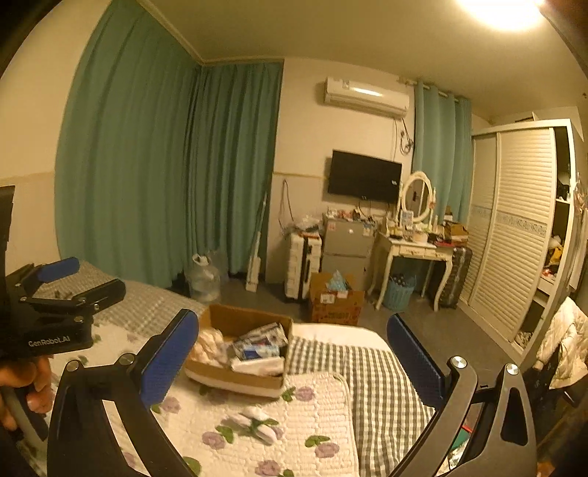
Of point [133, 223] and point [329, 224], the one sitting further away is point [329, 224].
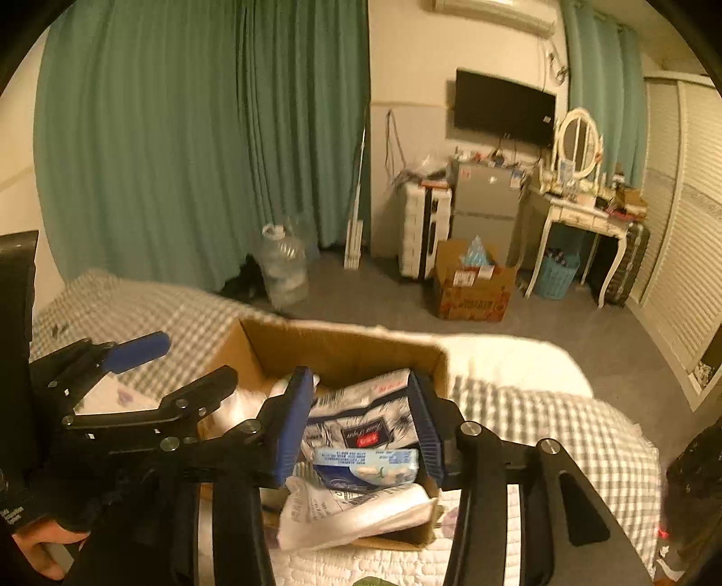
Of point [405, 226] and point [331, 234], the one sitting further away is point [331, 234].
